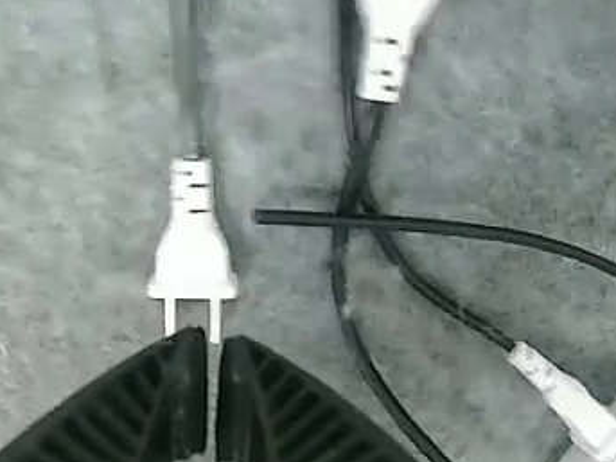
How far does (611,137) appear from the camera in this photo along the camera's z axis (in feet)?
0.750

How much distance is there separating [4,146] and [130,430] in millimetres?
136

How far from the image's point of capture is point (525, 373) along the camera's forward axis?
245mm

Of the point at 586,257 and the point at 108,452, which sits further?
the point at 586,257

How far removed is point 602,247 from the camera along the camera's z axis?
9.51 inches

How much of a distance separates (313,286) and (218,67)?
0.070 meters

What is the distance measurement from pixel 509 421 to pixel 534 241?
6.3cm

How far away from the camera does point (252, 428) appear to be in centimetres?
11.6

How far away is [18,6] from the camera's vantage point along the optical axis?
0.203 metres

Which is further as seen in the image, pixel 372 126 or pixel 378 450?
pixel 372 126

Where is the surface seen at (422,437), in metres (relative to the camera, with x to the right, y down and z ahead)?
(0.035, 0.063, 0.252)

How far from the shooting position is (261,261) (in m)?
0.235

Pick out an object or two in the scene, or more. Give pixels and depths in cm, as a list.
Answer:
- plug (194, 247): 22.4 cm

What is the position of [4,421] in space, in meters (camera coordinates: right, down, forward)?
(-0.095, 0.060, 0.250)

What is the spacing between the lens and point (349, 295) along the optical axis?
241 millimetres

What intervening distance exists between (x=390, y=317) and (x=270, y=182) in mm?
55

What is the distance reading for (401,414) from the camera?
249 millimetres

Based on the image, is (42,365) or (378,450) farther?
(42,365)
